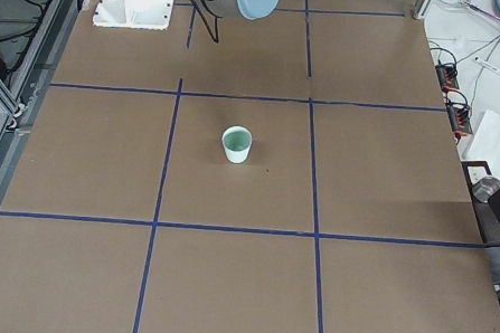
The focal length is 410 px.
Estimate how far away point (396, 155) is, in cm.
113.0
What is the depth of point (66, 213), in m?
1.037
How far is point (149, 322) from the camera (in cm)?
89.7
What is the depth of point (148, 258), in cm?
97.6
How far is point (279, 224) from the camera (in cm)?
102.3
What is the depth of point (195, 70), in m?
1.303
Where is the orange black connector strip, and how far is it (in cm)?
(459, 115), 128.1 cm
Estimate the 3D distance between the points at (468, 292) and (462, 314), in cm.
5.2
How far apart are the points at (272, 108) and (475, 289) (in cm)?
66.1
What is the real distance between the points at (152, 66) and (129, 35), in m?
0.170
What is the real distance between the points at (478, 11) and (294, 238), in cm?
123.5
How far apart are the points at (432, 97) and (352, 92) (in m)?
0.236
